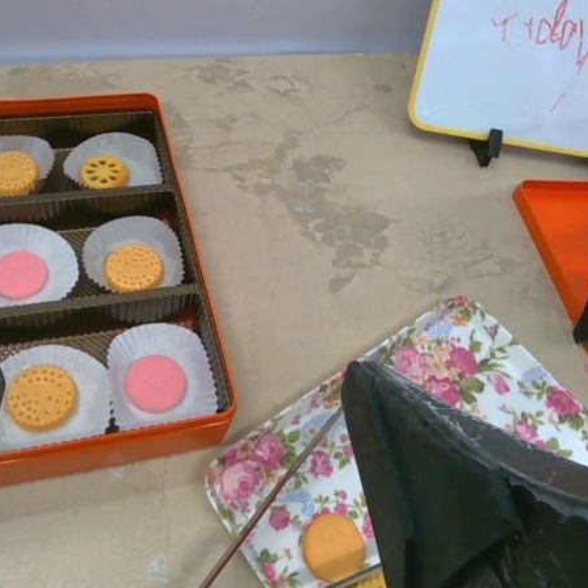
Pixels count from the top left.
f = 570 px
Question: Is the yellow patterned cookie at pixel (11, 173) to the right of the floral tray at pixel (454, 351) or to the left of it, in the image?
Answer: left

Question: Is a 7 cm forward movement of the gripper going to undershoot the orange cookie at pixel (41, 394) with the fingertips? Reply YES or NO.
Answer: YES

Question: gripper right or left of the orange cookie at pixel (41, 394)?
Answer: right

Question: The direction from the yellow patterned cookie at pixel (11, 173) to the floral tray at pixel (454, 351) in the image: down or up?
Answer: down

